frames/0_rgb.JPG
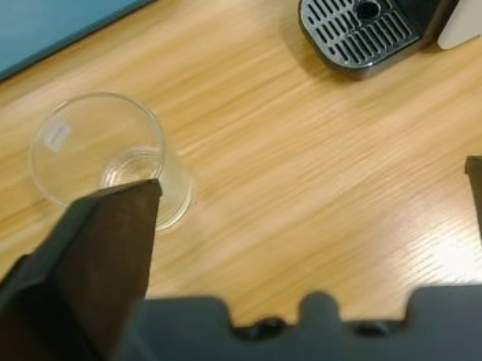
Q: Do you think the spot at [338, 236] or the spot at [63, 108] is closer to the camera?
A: the spot at [63, 108]
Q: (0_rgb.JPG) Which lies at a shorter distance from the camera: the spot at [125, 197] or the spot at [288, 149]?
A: the spot at [125, 197]
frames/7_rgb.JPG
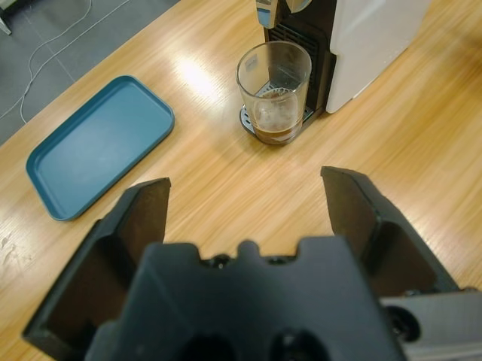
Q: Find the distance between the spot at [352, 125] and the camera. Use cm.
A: 29.7 centimetres
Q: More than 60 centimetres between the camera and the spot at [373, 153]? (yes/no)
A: no
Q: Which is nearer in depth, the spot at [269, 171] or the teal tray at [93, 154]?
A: the spot at [269, 171]
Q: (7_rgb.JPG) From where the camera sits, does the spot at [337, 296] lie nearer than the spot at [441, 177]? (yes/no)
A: yes
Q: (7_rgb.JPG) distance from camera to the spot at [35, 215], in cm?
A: 34.4 centimetres
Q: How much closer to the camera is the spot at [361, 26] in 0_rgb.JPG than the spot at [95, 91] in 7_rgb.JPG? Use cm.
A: 9.4 centimetres
